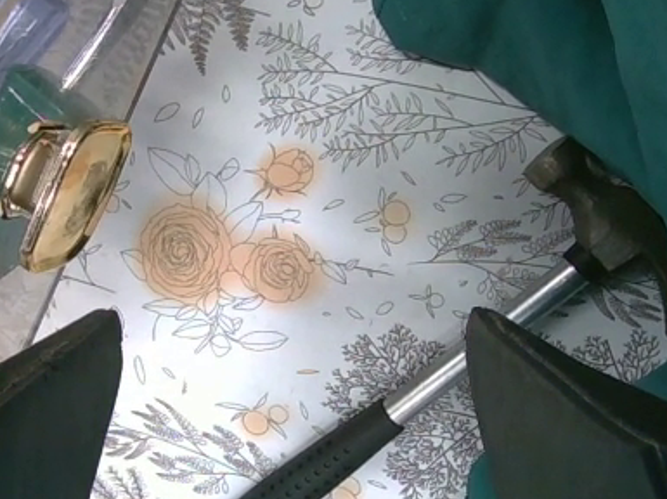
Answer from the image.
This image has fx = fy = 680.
Compute the depth of the point at (550, 168) in camera coordinates.
A. 33.6 cm
B. 23.2 cm
C. 16.0 cm

B

quick q: the point at (64, 210) under 10 cm from the cam?
A. Yes
B. No

B

Does the camera see the point at (168, 449) from a shorter distance than the point at (621, 139)?
A. Yes
B. No

B

What's the camera depth reading for the point at (279, 406)?
A. 28.3 cm
B. 42.2 cm
C. 62.9 cm

A

Estimate the camera's range to the point at (420, 461).
A. 16.1 cm
B. 27.6 cm
C. 9.5 cm
D. 47.1 cm

B

distance from camera to the point at (305, 430)?
A. 40.0 cm
B. 56.5 cm
C. 28.3 cm

C

What's the as-the-crow-flies distance from the point at (420, 461) to the point at (279, 406)?
A. 6.1 cm
B. 13.3 cm

A

Could you work out the distance between the point at (305, 430) and the point at (550, 168)?
A. 9.8 cm
B. 14.2 cm

B

